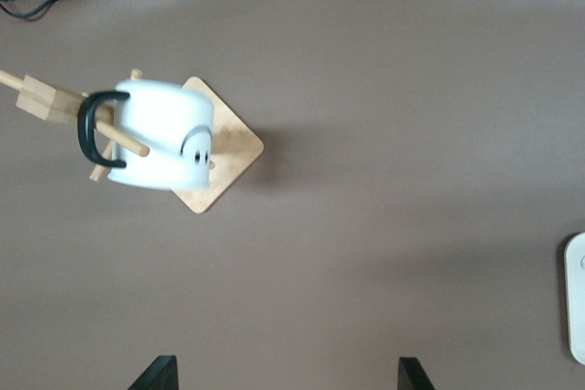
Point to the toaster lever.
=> Not visible
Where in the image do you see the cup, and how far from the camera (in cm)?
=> (159, 135), 32 centimetres
